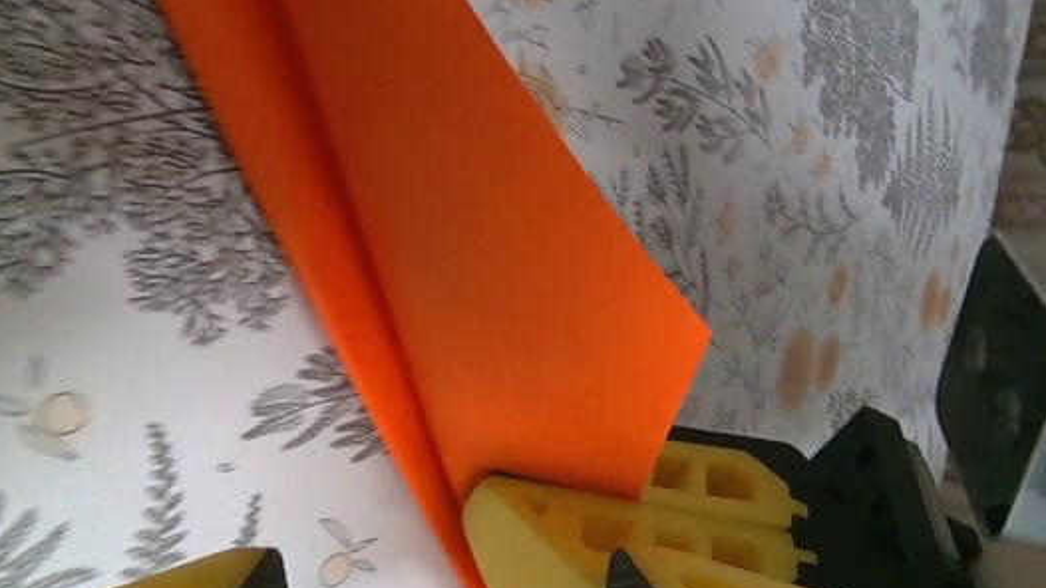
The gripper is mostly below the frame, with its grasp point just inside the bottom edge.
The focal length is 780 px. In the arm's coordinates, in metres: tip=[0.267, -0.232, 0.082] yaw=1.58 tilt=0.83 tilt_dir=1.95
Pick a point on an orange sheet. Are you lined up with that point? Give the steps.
Orange sheet: at (512, 336)
Spot straight below the gripper: (177, 445)
Error right in the image ≈ 0.045 m
Error up in the image ≈ 0.019 m
Image right, in the arm's axes = (cos(yaw), sin(yaw)) = (cos(1.58), sin(1.58)) = (-0.009, 1.000)
Image up, in the arm's axes = (-sin(yaw), cos(yaw)) = (-1.000, -0.009)
Move = error right * image right + error up * image up = 0.045 * (-0.009, 1.000) + 0.019 * (-1.000, -0.009) = (-0.019, 0.045) m
New position = tip + move = (0.267, -0.232) + (-0.019, 0.045) = (0.248, -0.187) m
Distance to move = sqrt((-0.019)^2 + 0.045^2) = 0.049 m
Lined up (within 0.02 m)? 0.049 >= 0.02, so no
